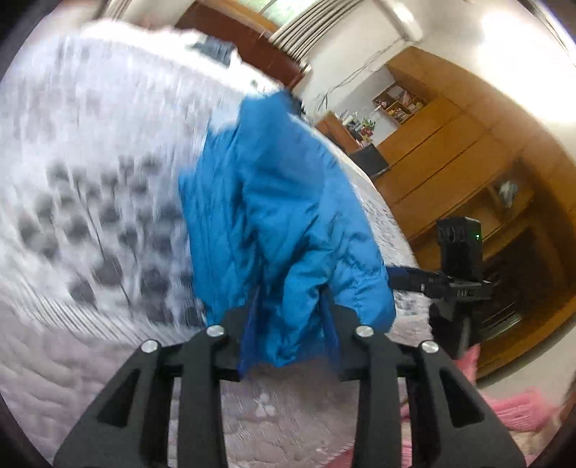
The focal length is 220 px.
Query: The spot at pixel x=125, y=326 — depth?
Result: about 11.6 centimetres
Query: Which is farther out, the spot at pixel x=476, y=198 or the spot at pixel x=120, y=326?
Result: the spot at pixel x=476, y=198
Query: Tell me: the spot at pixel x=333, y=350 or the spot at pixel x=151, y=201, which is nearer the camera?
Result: the spot at pixel x=333, y=350
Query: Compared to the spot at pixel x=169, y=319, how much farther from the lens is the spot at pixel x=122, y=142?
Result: about 3.0 centimetres
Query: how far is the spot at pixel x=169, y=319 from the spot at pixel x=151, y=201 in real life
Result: about 11.0 centimetres
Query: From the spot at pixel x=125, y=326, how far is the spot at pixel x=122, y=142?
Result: about 19.1 centimetres
